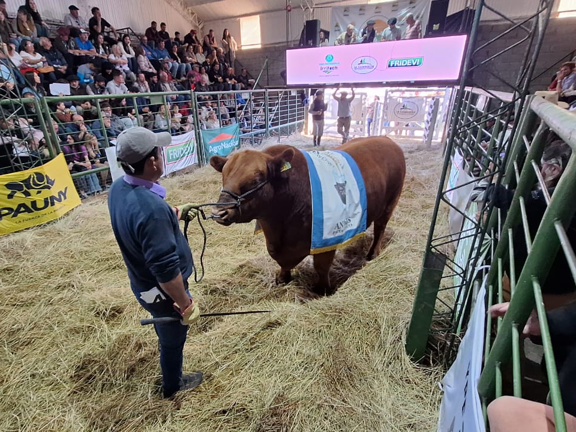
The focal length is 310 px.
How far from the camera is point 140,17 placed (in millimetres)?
11761

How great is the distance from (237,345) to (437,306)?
1596 millimetres

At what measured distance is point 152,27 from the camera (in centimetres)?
1083

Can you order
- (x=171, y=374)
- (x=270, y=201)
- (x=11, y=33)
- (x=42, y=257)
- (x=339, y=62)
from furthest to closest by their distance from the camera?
1. (x=339, y=62)
2. (x=11, y=33)
3. (x=42, y=257)
4. (x=270, y=201)
5. (x=171, y=374)

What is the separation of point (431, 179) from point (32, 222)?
21.9ft

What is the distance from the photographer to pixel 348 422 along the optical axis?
173 cm

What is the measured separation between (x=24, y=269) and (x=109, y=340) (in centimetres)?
172

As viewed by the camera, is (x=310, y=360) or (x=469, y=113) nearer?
(x=310, y=360)

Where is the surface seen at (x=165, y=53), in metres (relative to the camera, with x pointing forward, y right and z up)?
(10.56, -4.38, 5.80)

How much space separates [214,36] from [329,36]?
5436 mm

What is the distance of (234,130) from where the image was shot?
7.88m

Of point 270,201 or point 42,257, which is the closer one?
point 270,201

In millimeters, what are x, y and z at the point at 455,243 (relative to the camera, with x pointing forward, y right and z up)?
(3547, 1816, -299)

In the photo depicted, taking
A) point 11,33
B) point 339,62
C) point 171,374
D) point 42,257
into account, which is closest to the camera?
point 171,374

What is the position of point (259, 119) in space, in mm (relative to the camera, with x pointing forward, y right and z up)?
(9843, -961, 3129)

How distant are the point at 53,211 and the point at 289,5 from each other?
515 inches

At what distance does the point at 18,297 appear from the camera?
2661mm

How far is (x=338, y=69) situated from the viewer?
8739 millimetres

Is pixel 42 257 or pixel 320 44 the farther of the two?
pixel 320 44

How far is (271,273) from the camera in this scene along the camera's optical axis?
3141mm

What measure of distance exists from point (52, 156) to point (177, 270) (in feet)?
15.3

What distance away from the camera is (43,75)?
5.94 metres

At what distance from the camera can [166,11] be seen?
12890mm
